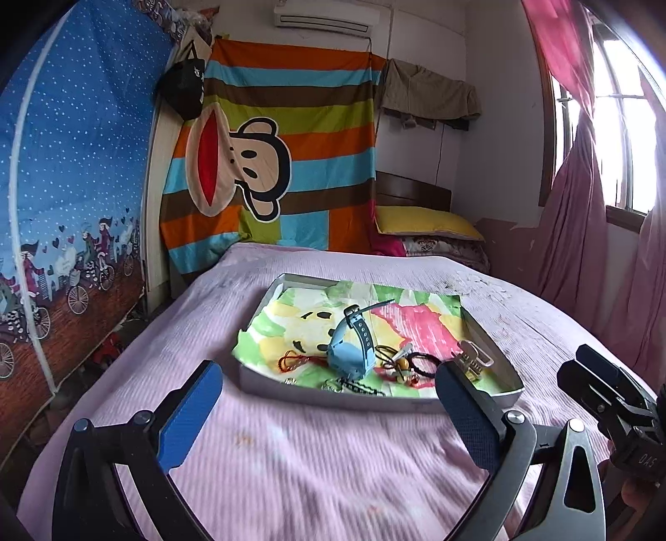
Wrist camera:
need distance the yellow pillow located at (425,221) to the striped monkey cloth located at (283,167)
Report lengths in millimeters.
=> approximately 915mm
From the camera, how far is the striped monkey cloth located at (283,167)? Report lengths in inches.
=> approximately 57.2in
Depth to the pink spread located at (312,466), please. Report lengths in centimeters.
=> approximately 17.4cm
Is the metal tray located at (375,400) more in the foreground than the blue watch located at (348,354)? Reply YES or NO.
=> YES
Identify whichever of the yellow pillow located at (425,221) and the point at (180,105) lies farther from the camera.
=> the yellow pillow located at (425,221)
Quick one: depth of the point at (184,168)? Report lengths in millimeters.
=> approximately 1145mm
